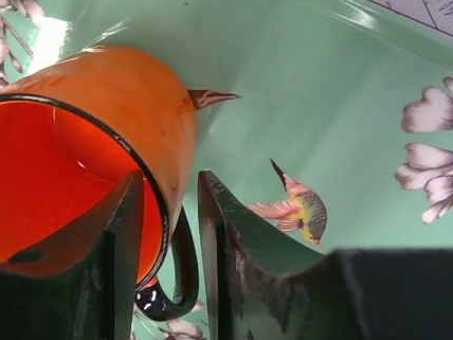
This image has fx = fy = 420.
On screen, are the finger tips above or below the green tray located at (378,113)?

below

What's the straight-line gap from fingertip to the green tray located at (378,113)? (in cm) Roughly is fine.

11cm

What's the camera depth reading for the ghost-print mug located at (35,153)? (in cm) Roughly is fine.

20cm

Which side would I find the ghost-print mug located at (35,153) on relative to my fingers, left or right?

left

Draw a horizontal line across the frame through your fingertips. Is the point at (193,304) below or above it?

below

